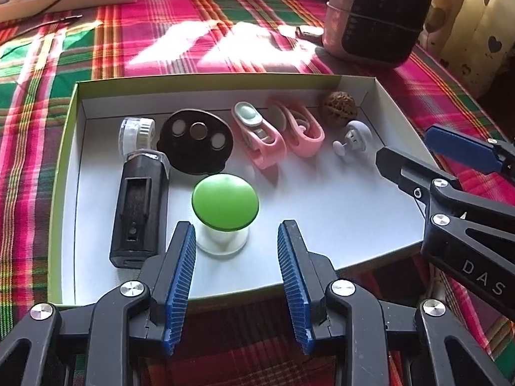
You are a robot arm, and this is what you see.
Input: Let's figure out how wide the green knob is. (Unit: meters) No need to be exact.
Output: 0.03 m.
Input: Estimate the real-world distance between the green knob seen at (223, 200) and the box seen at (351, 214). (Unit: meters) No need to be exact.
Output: 0.10 m.
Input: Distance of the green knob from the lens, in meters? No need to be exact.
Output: 0.15 m.
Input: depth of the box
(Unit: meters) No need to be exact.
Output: 0.19 m.
